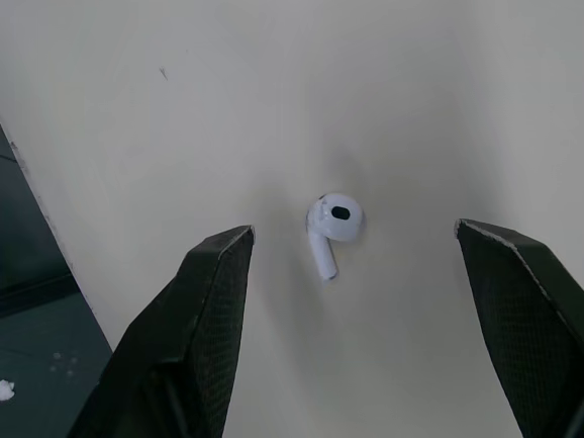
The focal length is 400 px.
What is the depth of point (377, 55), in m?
0.114
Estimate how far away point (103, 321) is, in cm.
13.3
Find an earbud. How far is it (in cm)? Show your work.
Pixel: (335, 215)
Edges: (314, 258), (347, 196)
Span in the image = sqrt((347 - 314)^2 + (258 - 196)^2) = 70 px
True span ≈ 2.2 cm
Distance = focal length * true span / span in the image = 400 * 2.2 / 70 = 12.6 cm
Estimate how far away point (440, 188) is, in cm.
12.2
